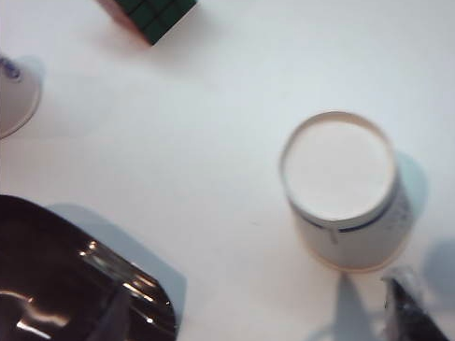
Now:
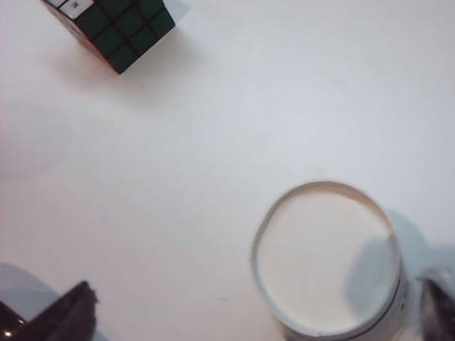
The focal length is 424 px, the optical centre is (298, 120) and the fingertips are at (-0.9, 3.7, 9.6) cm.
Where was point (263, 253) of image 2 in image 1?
[289, 166]
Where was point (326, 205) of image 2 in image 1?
[337, 130]
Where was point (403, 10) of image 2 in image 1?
out of view
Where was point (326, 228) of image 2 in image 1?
[337, 147]
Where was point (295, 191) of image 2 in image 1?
[311, 120]
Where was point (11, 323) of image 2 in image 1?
[82, 243]
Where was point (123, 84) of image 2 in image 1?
[157, 53]
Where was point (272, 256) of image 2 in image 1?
[297, 169]
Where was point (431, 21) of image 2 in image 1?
out of view
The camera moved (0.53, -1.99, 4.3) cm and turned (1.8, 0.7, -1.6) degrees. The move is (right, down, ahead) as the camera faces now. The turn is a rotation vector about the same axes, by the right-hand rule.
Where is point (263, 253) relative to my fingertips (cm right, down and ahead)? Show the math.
Same point in image 1: (289, 166)
Lens distortion: small
Corrected for the turn = (289, 166) rotated by (-1.8, -0.7, 1.6) degrees = (282, 179)
Parallax in y = 179 - 253 = -74 px
Pixels from centre = 179 - 120 = 59 px
Depth = (focal length * move down - pixels from centre * move ahead) / parallax = (424 * (-1.99) - 59 * 4.3) / (-74) = (-843.76 - 253.7) / (-74) = -1097.46 / (-74) = 14.8 cm
Right of the camera = (x - centre x) * depth / focal length = (263 - 298) * 14.8 / 424 = -1.2 cm
Down from the camera = (y - centre y) * depth / focal length = (253 - 120) * 14.8 / 424 = 4.6 cm
From the fingertips = (right, down, depth) - fingertips = (-1.2, 4.6, 14.8) - (-0.9, 3.7, 9.6) = (-0.3, 0.9, 5.2) cm
Between the fingers? no
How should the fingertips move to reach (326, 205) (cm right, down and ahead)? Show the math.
Same point in image 1: (337, 130)
Lens distortion: small
Corrected for the turn = (337, 130) rotated by (-1.8, -0.7, 1.6) degrees = (331, 144)
Parallax in y = 144 - 205 = -61 px
Pixels from centre = 144 - 120 = 24 px
Depth = (focal length * move down - pixels from centre * move ahead) / parallax = (424 * (-1.99) - 24 * 4.3) / (-61) = (-843.76 - 103.2) / (-61) = -946.96 / (-61) = 15.5 cm
Right of the camera = (x - centre x) * depth / focal length = (326 - 298) * 15.5 / 424 = 1.0 cm
Down from the camera = (y - centre y) * depth / focal length = (205 - 120) * 15.5 / 424 = 3.1 cm
From the fingertips = (right, down, depth) - fingertips = (1.0, 3.1, 15.5) - (-0.9, 3.7, 9.6) = (1.9, -0.6, 5.9) cm
Between the fingers? no
